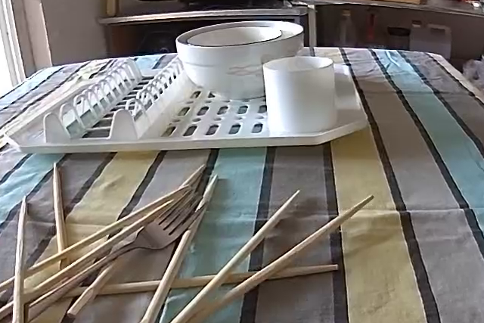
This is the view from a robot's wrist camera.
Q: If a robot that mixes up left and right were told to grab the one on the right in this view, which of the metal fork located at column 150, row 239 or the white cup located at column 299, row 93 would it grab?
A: the metal fork
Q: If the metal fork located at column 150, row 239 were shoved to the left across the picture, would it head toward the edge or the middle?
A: the edge
